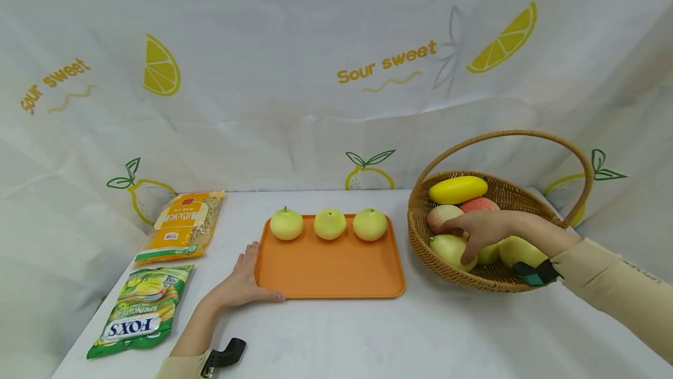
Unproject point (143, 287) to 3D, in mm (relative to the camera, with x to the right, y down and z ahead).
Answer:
(-357, 208, 471)

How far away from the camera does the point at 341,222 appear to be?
0.530m

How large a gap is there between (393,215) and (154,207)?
2.047 ft

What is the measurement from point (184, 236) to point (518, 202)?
0.729 m

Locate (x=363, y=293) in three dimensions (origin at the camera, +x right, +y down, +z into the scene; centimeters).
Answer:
(6.4, 22.0, 46.8)

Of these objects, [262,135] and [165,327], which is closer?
[165,327]

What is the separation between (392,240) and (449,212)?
0.136 metres

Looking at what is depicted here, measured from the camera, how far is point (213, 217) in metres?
0.615

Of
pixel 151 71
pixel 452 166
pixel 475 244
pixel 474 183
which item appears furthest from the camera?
pixel 452 166

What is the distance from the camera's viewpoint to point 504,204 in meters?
0.534

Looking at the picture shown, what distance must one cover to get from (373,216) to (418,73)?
306 millimetres

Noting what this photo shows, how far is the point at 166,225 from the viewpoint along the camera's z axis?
58.0cm

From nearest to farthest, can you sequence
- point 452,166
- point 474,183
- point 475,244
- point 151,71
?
point 475,244, point 151,71, point 474,183, point 452,166

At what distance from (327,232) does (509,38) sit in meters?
0.514

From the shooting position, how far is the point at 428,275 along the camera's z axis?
0.494 metres

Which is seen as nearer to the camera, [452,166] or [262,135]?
[262,135]

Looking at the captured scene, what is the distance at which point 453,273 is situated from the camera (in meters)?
0.384

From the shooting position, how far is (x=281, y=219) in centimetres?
52.3

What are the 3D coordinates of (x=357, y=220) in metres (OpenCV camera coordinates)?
(0.060, 0.075, 0.530)

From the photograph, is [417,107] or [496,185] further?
[496,185]

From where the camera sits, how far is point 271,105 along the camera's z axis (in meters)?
0.495

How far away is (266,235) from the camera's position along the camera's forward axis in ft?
1.886

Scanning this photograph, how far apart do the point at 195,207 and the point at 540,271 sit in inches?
27.05
